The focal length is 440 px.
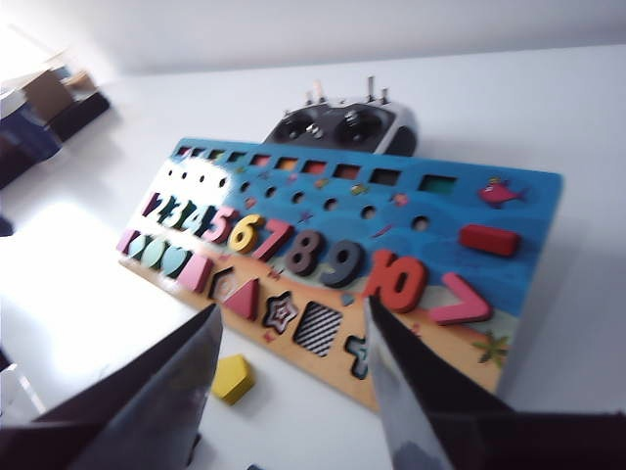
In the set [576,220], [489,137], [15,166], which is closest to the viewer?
[576,220]

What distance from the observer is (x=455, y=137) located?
475 millimetres

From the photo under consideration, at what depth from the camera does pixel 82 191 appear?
0.784 meters

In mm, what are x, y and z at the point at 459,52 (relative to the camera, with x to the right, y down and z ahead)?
(193, -249, 615)

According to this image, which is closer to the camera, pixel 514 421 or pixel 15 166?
pixel 514 421

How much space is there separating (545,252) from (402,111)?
0.638 feet

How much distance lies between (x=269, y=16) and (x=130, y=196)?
0.384 m

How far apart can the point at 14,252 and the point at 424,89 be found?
2.195 feet

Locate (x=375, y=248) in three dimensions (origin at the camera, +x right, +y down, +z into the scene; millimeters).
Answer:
(42, 11, 330)

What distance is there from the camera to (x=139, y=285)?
19.82 inches

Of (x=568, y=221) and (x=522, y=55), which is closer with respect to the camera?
(x=568, y=221)

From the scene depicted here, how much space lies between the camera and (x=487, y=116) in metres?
0.481

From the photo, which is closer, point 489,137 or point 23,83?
point 489,137

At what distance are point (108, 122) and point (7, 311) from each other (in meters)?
0.597

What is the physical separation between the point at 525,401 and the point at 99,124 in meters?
1.089

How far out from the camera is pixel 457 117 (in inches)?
19.78

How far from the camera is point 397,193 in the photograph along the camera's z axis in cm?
34.4

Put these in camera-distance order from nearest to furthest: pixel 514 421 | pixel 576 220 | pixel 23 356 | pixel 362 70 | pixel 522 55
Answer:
pixel 514 421 → pixel 576 220 → pixel 23 356 → pixel 522 55 → pixel 362 70

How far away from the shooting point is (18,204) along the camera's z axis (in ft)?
2.860

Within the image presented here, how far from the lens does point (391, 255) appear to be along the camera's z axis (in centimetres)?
31.5

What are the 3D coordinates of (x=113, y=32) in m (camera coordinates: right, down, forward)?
(-0.502, -0.492, 1.097)

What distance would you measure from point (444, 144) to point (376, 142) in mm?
100

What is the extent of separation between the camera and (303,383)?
1.090 ft
